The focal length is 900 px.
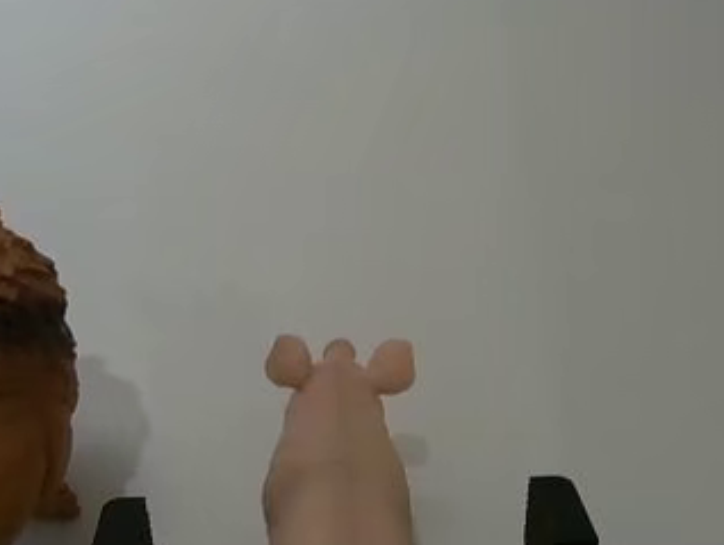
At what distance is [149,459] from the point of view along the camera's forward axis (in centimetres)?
21.7

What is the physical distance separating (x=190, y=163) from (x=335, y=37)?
76mm

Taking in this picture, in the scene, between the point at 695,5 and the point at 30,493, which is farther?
the point at 695,5

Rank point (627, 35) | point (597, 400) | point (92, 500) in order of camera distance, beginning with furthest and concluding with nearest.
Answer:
point (627, 35) > point (597, 400) > point (92, 500)

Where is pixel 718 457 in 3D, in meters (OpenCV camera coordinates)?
(0.091, 0.047, 0.232)

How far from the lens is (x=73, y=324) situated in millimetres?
236

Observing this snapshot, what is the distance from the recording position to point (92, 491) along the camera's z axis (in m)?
0.21

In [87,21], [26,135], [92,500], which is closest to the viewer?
[92,500]

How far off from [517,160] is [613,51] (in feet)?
0.22

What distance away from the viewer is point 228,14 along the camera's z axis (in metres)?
0.31

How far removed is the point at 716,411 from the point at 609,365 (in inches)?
1.16

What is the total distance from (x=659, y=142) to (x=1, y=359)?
220mm

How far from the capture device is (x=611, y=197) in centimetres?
28.1

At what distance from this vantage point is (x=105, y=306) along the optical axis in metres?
0.24

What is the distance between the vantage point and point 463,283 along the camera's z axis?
25.6cm

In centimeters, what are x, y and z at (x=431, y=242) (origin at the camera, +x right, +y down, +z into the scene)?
(2.0, -0.9, 26.4)

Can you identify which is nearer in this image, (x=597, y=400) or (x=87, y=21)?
(x=597, y=400)

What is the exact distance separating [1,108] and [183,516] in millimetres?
149

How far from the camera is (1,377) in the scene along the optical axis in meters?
0.16

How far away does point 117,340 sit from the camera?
0.771ft

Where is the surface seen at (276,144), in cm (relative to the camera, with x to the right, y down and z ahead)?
(-2.7, -4.0, 28.1)

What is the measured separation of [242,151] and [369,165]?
4.0 centimetres

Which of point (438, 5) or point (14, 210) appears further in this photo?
point (438, 5)
